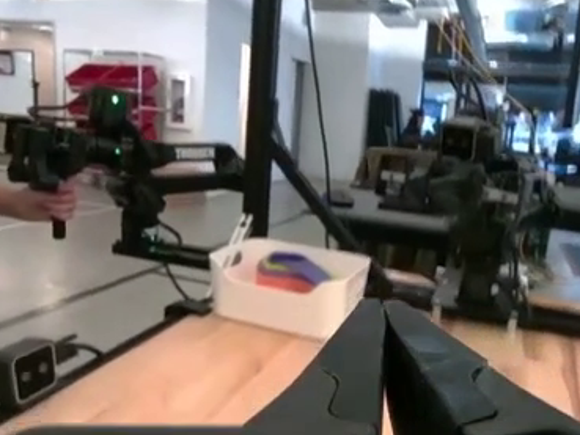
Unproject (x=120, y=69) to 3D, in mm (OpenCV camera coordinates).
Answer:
(-1763, -1547, 5572)

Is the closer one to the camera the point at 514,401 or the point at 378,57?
the point at 514,401

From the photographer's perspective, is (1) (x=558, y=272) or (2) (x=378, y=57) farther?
(2) (x=378, y=57)

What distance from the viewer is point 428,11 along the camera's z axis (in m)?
5.135

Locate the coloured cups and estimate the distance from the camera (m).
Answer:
(288, 272), 0.684 m

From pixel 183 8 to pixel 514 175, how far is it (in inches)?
218.73

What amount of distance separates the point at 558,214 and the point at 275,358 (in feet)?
2.044

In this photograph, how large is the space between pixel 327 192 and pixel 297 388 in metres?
1.061

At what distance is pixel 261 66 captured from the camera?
78.9 centimetres

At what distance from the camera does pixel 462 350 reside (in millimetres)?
78

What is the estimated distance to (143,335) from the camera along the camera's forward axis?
24.40 inches

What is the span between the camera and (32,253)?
12.229ft

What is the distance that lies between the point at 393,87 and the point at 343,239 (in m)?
4.798

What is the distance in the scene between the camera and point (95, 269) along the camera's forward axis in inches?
138.02

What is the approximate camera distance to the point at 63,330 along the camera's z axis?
2.573 meters

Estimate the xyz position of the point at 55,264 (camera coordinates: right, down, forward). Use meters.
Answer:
(-1.544, 0.316, 3.529)

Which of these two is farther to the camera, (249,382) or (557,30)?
(557,30)

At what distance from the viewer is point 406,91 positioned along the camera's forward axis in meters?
5.257

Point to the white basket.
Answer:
(296, 305)
